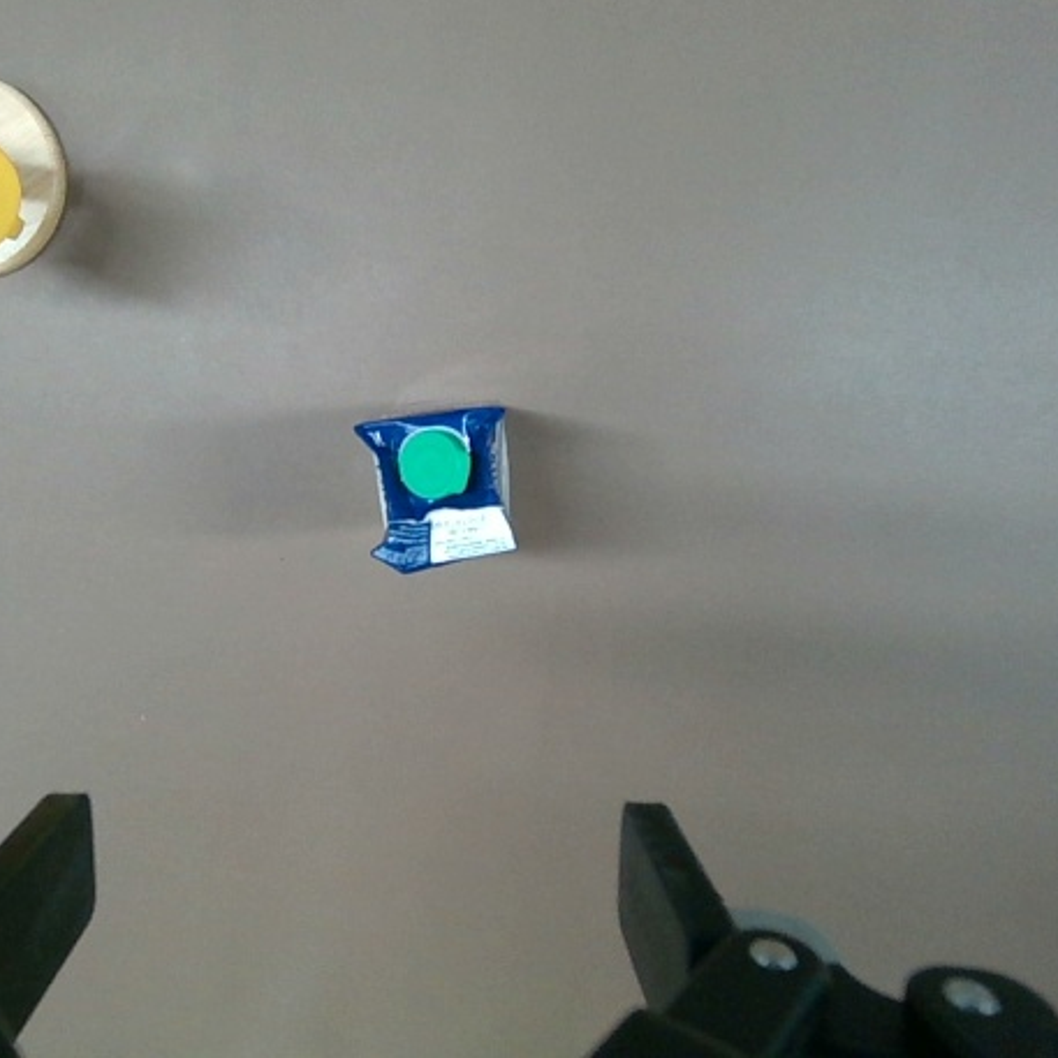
The depth at the green cap seen at (436, 454) is 40.3 cm.
The true width of the green cap seen at (436, 454) is 3.3 cm.
